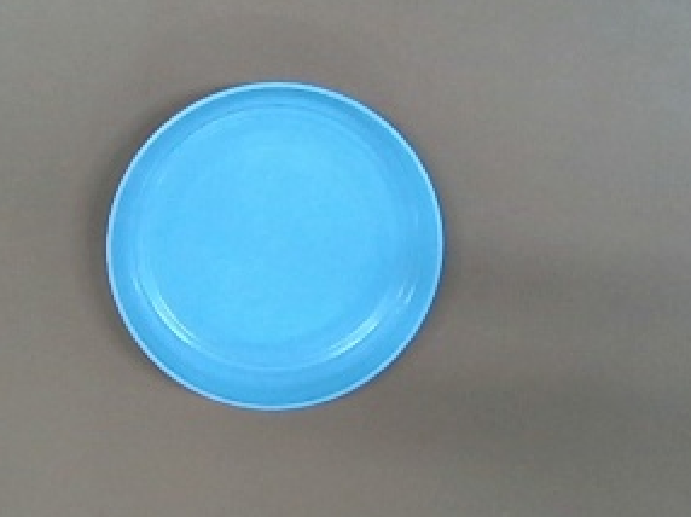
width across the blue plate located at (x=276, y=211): 0.196 m
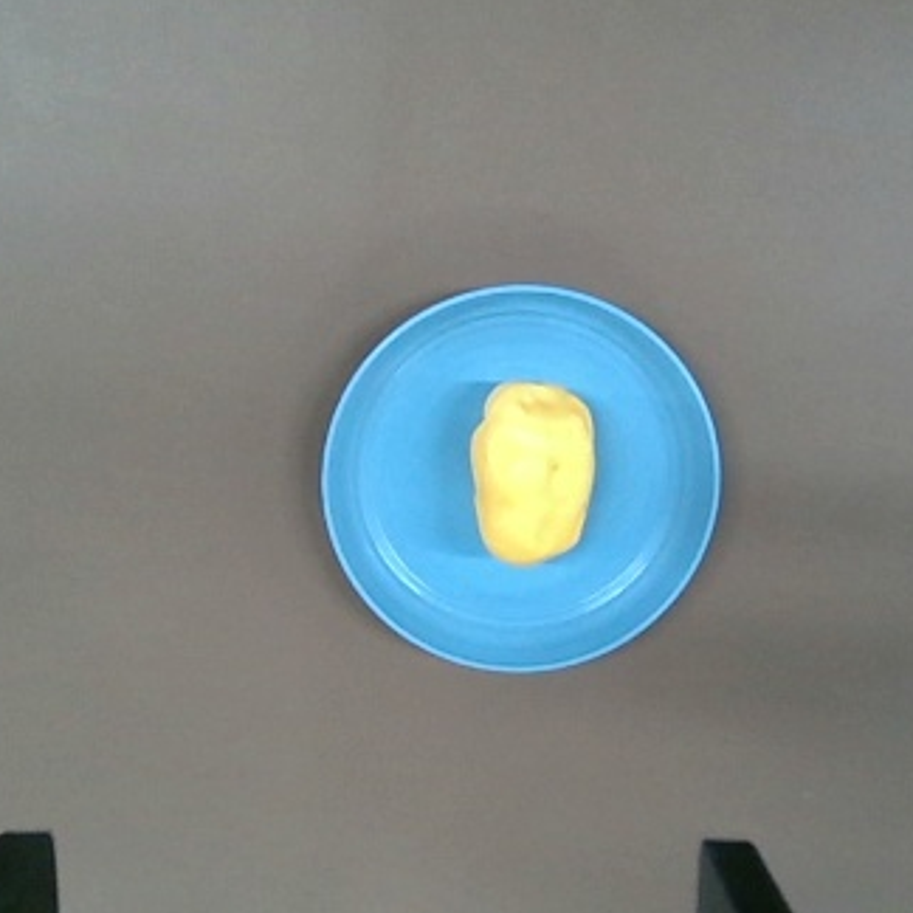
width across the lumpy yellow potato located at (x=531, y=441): 0.056 m
